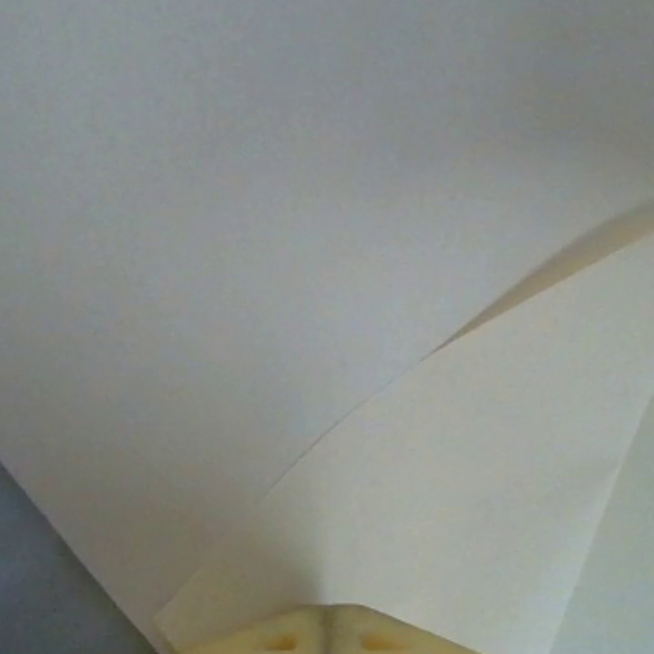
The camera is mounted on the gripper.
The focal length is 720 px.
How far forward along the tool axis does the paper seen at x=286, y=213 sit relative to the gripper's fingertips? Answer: The paper seen at x=286, y=213 is 8 mm ahead.
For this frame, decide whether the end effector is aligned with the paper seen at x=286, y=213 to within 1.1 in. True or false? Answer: false
